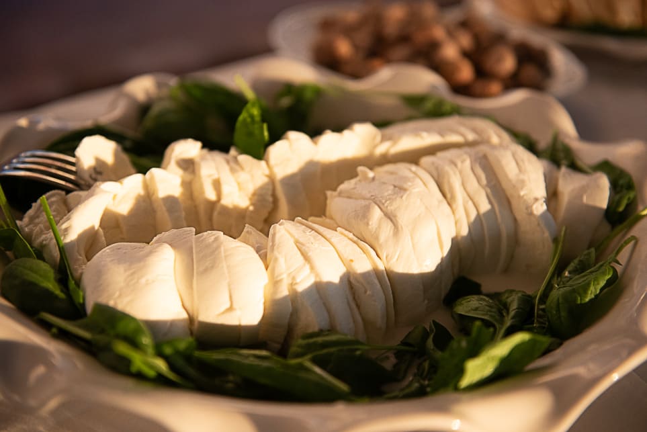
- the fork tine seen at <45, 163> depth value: 0.489 m.
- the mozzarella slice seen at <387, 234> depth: 0.426 m.
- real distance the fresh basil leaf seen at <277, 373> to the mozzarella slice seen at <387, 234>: 0.082 m.
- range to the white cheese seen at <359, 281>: 0.415 m.
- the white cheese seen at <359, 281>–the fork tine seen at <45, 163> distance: 0.173 m.
